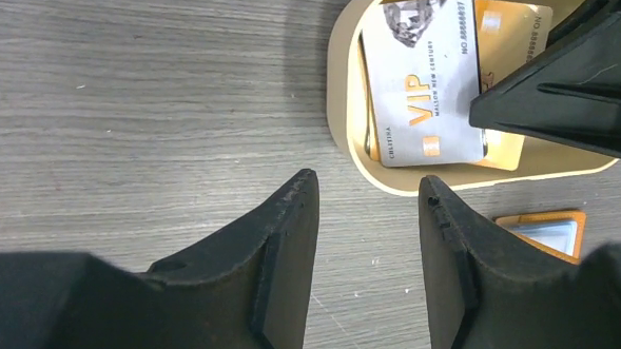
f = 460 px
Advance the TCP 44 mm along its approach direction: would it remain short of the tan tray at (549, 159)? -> Yes.
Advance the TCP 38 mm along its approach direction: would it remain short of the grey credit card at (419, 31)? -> Yes.
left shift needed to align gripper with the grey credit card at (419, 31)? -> No.
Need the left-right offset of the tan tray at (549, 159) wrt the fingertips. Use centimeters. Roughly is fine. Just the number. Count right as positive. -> +11
